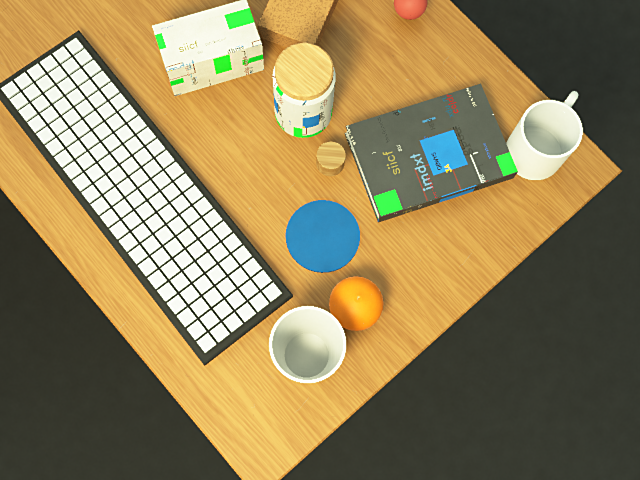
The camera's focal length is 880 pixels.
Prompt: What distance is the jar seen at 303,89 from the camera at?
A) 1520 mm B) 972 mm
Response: B) 972 mm

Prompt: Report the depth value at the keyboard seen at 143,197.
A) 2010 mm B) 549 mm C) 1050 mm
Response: C) 1050 mm

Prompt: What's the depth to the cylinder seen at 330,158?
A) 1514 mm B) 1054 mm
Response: B) 1054 mm

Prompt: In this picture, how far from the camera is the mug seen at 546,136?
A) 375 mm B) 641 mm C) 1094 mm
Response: C) 1094 mm

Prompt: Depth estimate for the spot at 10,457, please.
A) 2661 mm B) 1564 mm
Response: B) 1564 mm

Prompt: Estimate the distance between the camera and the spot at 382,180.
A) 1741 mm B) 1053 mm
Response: B) 1053 mm

